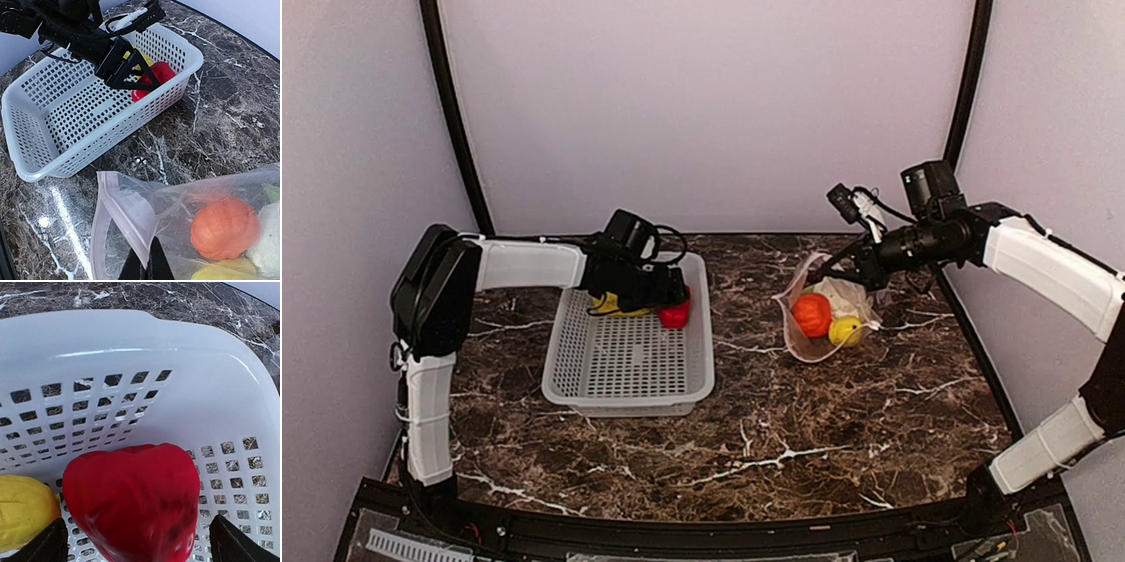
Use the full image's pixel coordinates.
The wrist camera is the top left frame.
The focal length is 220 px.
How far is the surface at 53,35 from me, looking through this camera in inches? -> 10.8 in
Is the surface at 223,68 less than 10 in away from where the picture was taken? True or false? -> false
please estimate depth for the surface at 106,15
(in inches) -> 26.1 in
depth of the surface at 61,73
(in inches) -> 17.7 in
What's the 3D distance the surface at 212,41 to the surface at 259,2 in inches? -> 6.2 in
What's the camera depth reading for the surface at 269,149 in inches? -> 12.8 in
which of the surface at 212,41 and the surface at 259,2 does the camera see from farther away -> the surface at 212,41
